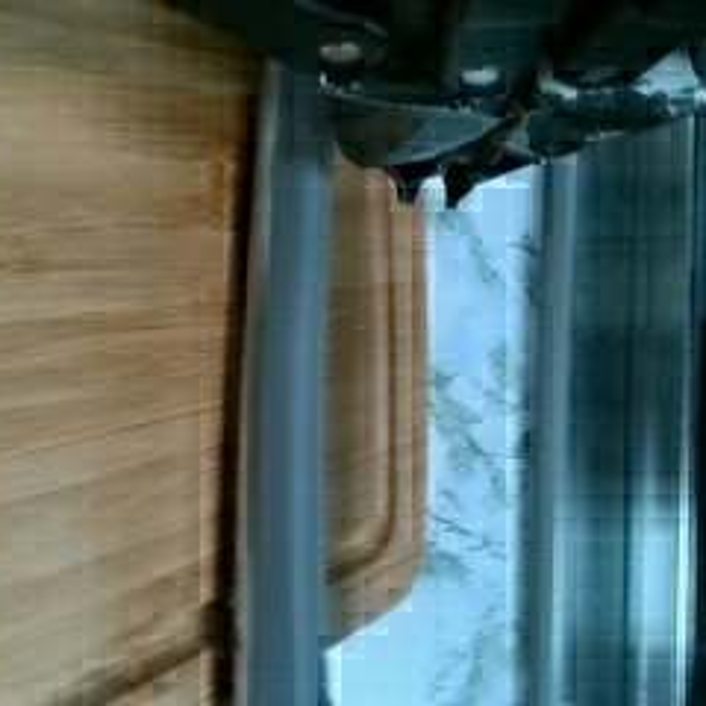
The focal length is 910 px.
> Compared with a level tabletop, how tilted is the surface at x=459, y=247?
0 deg
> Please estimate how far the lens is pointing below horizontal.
38 deg
